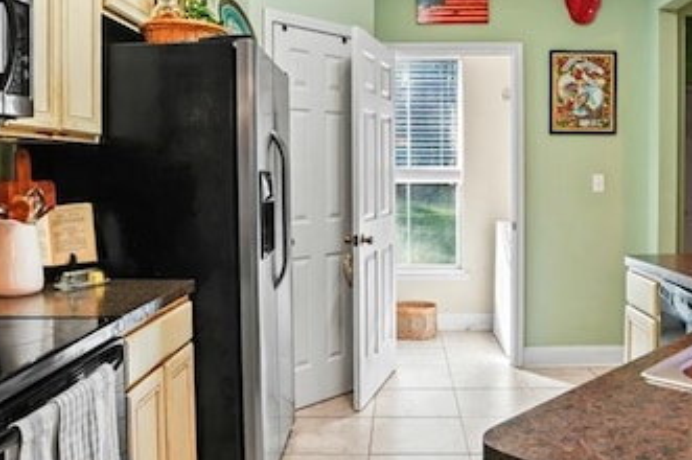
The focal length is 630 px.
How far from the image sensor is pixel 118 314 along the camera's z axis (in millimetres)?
1731

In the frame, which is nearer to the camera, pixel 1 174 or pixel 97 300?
pixel 97 300

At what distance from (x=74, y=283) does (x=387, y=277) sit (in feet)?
6.48

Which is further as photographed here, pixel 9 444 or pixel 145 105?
pixel 145 105

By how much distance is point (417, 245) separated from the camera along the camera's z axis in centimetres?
531

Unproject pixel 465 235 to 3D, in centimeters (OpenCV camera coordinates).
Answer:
(101, 4, 519)

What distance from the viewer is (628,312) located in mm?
2753

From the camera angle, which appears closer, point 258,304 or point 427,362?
point 258,304

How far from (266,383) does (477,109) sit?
3356 mm

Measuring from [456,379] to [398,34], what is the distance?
2.26 metres

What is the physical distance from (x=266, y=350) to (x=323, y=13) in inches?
77.5

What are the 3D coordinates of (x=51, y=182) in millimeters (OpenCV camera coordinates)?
(-1022, -172, 2294)

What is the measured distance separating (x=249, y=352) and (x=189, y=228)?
0.49m

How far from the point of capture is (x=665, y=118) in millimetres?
3763

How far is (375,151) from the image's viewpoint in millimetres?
3539

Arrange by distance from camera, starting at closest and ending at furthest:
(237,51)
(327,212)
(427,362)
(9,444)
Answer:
(9,444) → (237,51) → (327,212) → (427,362)

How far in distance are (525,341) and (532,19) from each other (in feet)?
7.07

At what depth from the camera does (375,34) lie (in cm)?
406

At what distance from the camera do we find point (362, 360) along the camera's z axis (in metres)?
3.44

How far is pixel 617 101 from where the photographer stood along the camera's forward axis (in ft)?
13.1

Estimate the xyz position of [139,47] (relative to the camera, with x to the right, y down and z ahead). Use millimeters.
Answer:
(-737, -665, 2298)

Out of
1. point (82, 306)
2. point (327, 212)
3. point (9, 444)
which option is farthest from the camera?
point (327, 212)

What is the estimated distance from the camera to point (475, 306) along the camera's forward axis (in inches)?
205
